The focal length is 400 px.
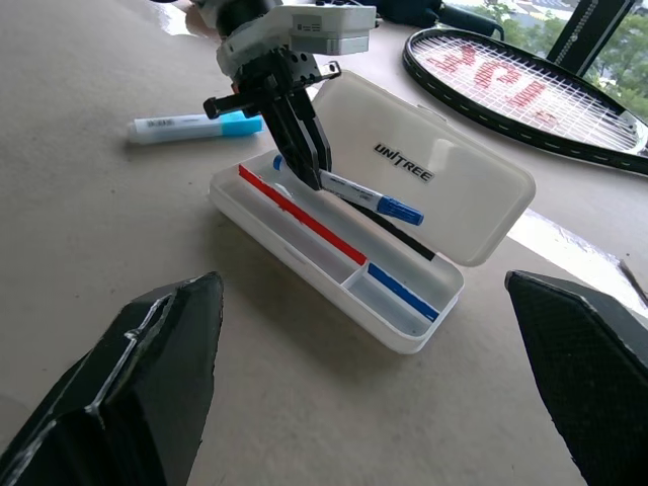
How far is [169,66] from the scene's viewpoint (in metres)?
0.434

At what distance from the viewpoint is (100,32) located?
1.501 ft

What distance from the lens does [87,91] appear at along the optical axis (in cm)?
37.8

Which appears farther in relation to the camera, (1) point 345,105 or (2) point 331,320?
(1) point 345,105

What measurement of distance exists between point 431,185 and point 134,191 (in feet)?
0.749

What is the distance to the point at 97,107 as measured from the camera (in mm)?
365

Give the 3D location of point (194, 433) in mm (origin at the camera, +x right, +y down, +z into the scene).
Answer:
(-24, 37, 77)

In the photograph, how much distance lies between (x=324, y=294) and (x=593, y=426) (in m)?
0.206

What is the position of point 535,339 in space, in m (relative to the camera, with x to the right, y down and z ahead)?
(0.048, 0.021, 0.088)

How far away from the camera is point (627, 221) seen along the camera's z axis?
1.294 feet

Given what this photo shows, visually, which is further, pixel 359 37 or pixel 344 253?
pixel 344 253

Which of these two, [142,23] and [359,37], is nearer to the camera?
[359,37]

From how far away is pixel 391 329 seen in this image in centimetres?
24.4

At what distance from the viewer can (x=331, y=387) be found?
234mm

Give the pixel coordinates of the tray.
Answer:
(318, 250)

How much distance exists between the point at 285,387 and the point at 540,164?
38.3cm

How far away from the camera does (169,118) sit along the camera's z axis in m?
0.342

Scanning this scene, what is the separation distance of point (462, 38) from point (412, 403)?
0.602 m
